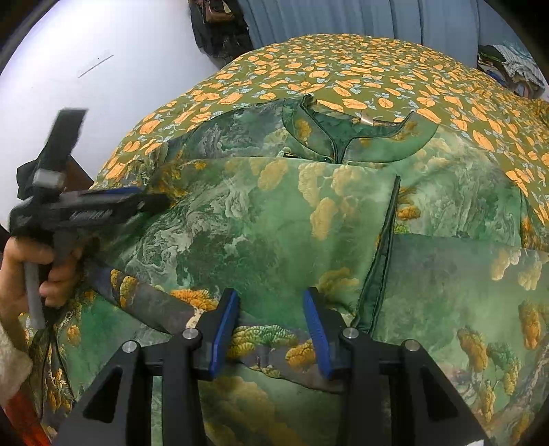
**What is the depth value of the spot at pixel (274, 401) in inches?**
3.1

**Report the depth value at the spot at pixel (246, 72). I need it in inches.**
18.4

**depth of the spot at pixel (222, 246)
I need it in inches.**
5.1

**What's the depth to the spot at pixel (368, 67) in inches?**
14.1

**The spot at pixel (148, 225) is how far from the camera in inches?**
6.5

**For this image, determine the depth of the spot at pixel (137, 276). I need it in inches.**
5.5

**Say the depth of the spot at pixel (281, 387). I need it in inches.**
3.2

